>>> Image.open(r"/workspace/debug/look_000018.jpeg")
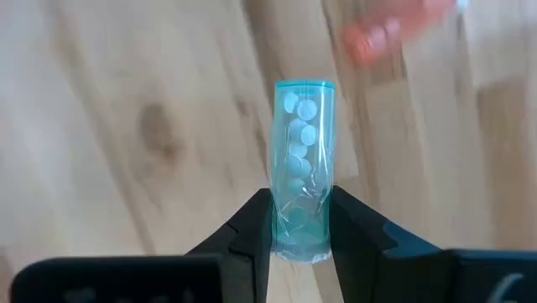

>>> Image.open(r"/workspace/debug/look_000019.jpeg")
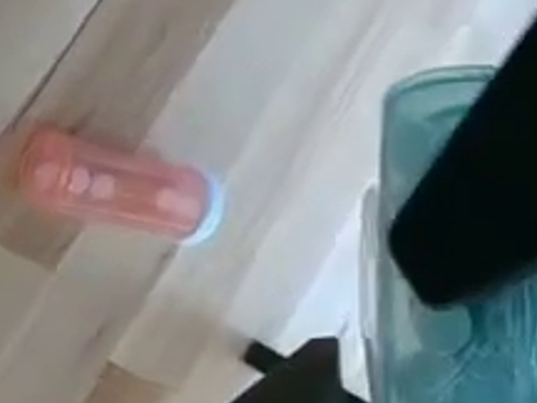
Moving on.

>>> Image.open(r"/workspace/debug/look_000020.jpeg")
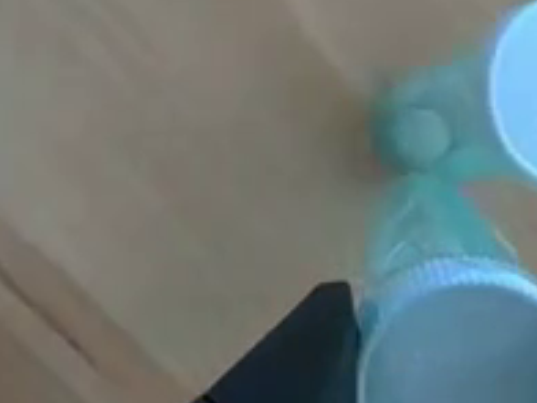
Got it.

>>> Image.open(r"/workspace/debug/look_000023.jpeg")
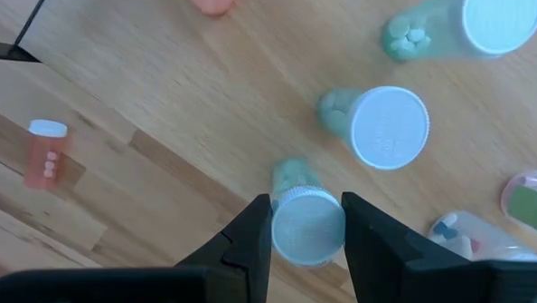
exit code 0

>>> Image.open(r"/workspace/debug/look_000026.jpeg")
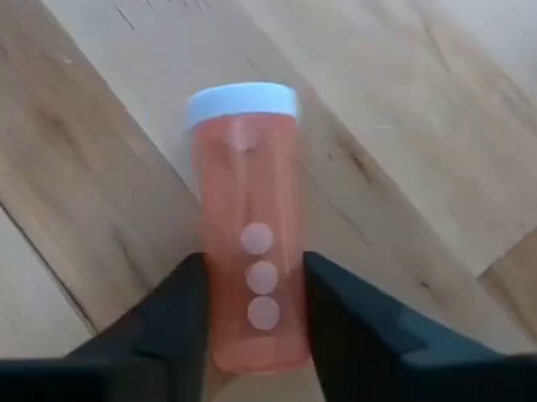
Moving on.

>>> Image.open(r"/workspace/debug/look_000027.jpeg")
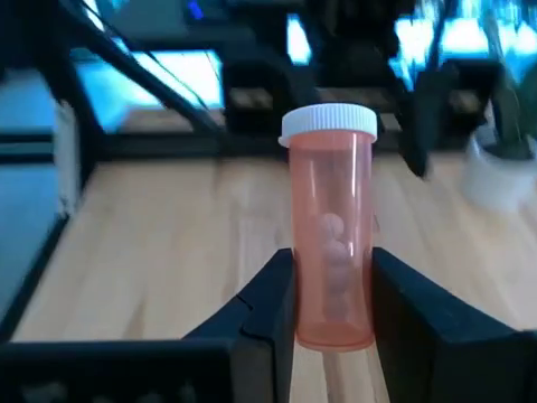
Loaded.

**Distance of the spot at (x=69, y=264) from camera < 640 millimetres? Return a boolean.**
true

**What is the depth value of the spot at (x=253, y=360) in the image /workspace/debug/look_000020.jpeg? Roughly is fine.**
Depth: 83 millimetres.

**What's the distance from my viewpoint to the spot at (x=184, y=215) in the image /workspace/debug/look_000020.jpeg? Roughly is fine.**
The spot at (x=184, y=215) in the image /workspace/debug/look_000020.jpeg sits about 165 millimetres away.

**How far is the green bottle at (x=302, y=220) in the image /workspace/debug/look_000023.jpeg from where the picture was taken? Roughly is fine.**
Depth: 91 millimetres.

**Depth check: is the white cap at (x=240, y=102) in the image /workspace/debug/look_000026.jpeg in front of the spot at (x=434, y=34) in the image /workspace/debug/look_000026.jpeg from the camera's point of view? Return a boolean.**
true

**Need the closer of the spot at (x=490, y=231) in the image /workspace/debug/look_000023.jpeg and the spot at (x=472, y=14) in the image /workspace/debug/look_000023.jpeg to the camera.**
The spot at (x=472, y=14) in the image /workspace/debug/look_000023.jpeg, I think.

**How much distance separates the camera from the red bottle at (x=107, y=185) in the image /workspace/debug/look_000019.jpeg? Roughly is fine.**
I'd estimate 267 millimetres.

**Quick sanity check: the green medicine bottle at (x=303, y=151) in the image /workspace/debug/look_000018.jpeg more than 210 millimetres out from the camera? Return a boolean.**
false

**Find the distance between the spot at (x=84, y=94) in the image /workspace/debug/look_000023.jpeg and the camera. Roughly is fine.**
281 millimetres from the camera.

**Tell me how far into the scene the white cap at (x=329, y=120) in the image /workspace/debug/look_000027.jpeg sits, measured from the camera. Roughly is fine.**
It's about 92 millimetres away.

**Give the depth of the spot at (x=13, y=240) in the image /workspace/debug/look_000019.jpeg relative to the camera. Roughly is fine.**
Depth: 252 millimetres.

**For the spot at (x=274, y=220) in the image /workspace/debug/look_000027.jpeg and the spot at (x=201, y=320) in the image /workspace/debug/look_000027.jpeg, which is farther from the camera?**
I think the spot at (x=274, y=220) in the image /workspace/debug/look_000027.jpeg.

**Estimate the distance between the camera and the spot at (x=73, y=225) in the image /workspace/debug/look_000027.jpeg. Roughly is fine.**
The depth is 497 millimetres.

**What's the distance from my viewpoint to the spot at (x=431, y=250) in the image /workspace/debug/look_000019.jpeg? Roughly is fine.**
Roughly 94 millimetres from the viewpoint.

